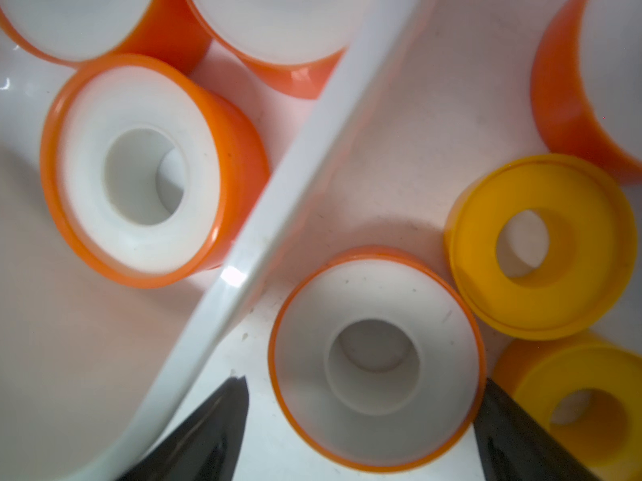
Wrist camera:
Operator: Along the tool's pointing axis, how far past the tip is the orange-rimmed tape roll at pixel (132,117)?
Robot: roughly 36mm
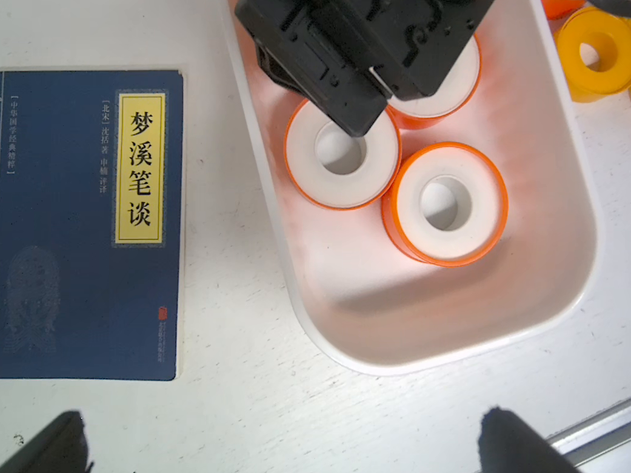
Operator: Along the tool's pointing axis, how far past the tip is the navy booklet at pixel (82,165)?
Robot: roughly 182mm
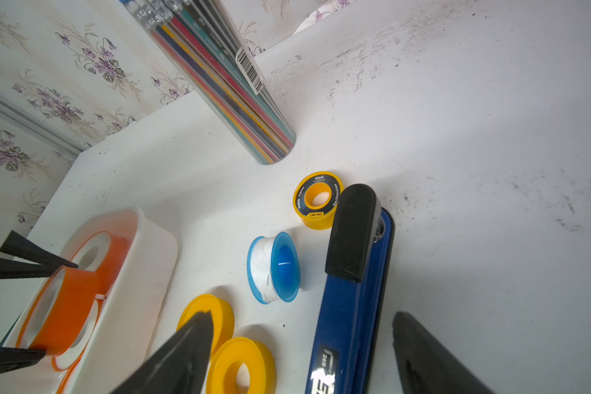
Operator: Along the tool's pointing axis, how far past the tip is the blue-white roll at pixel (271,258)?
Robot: roughly 73mm
